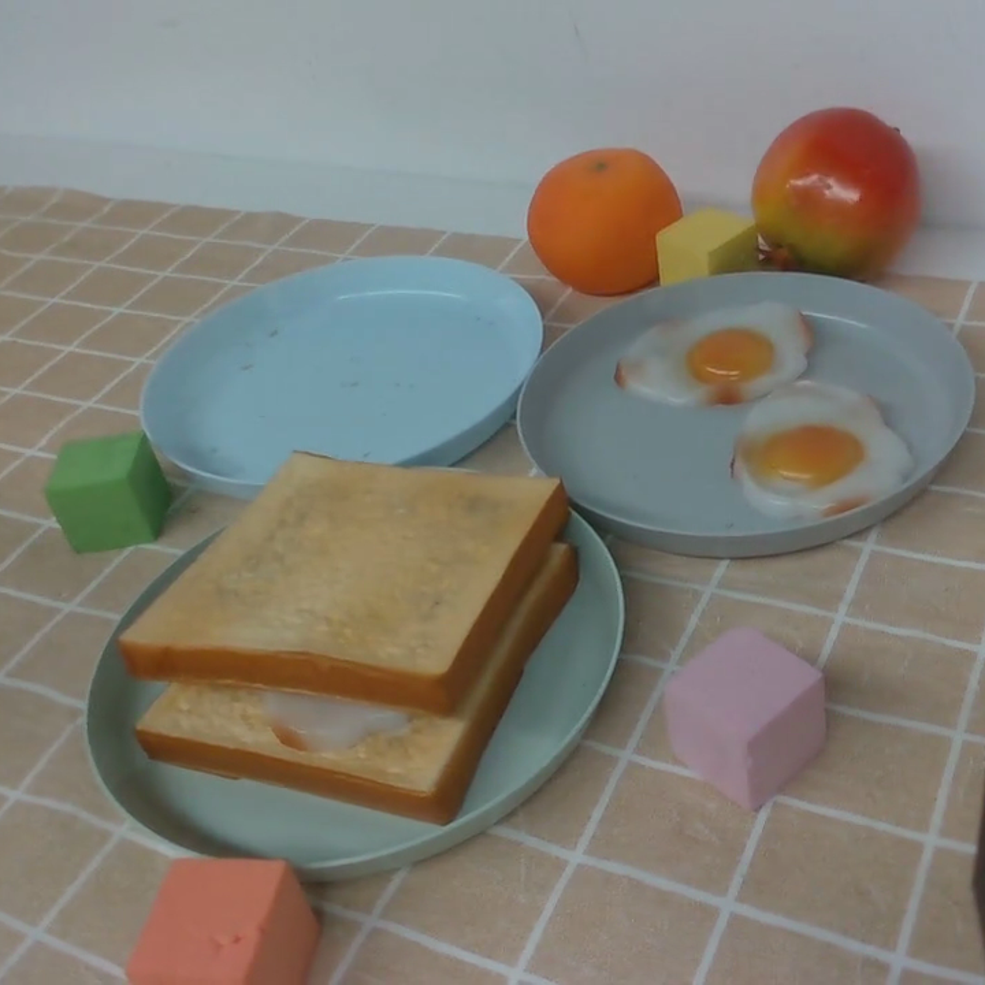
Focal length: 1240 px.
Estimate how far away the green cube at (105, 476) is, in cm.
51.4
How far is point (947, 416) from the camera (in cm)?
49.5
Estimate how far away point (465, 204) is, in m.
0.72
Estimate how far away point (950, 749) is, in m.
0.39
